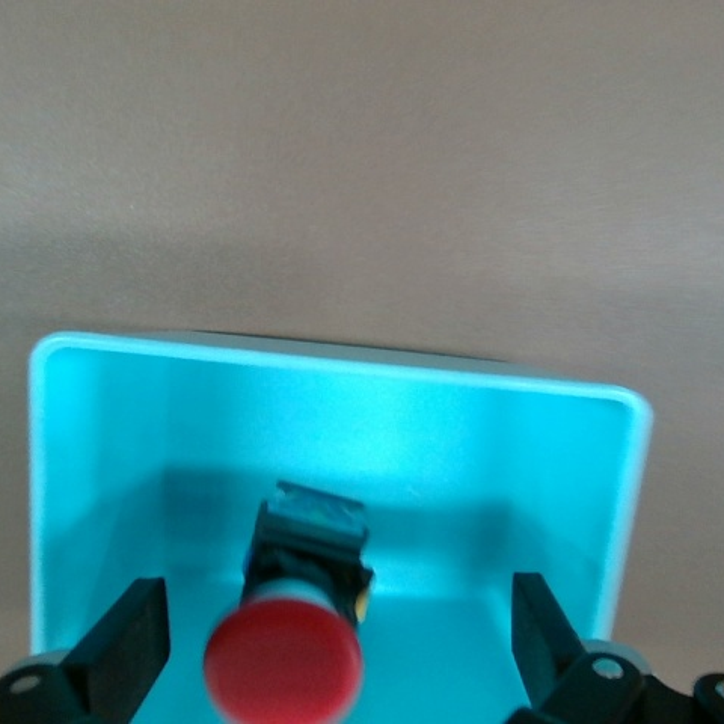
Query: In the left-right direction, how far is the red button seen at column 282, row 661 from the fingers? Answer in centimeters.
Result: 1.3 to the left
